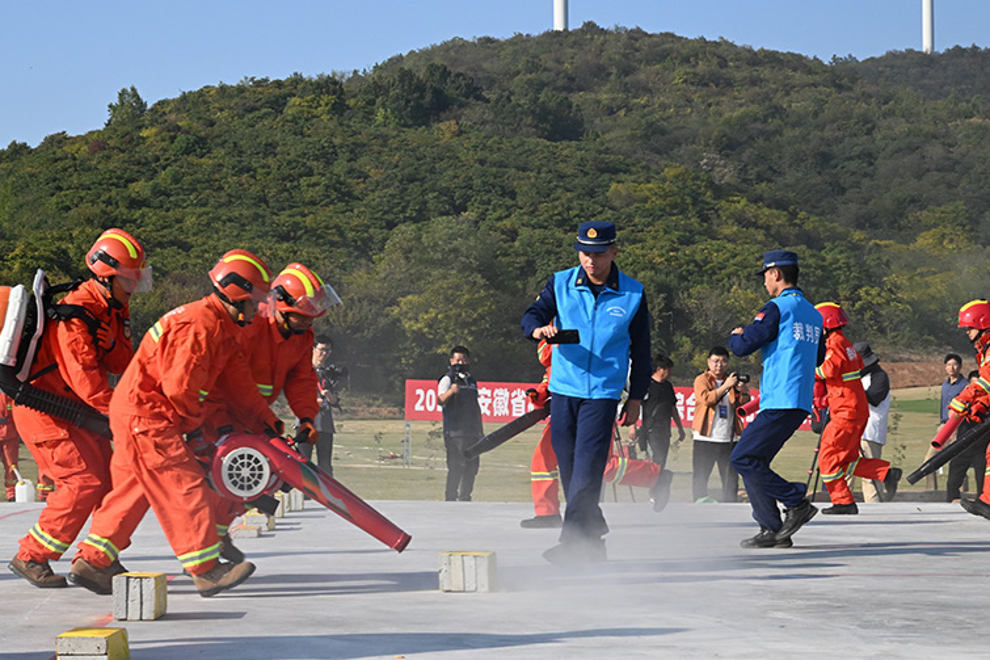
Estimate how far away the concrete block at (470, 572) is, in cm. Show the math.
Edge pixels: (438, 572), (496, 572)
Physical size ≈ 33.0 cm
Size in pixels = 496 - 438 = 58 px
Focal length ≈ 1260 px
Distance from the camera = focal length · physical size / size in pixels = 1260 · 33.0 / 58 = 716.9 cm
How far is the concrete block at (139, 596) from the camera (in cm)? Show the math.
Edge pixels: (112, 595), (167, 595)
Physical size ≈ 27.5 cm
Size in pixels = 167 - 112 = 55 px
Distance from the camera = focal length · physical size / size in pixels = 1260 · 27.5 / 55 = 630.0 cm
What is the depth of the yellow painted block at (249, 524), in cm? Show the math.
Edge pixels: (230, 526), (269, 526)
Physical size ≈ 32.7 cm
Size in pixels = 269 - 230 = 39 px
Distance from the camera = focal length · physical size / size in pixels = 1260 · 32.7 / 39 = 1056.5 cm
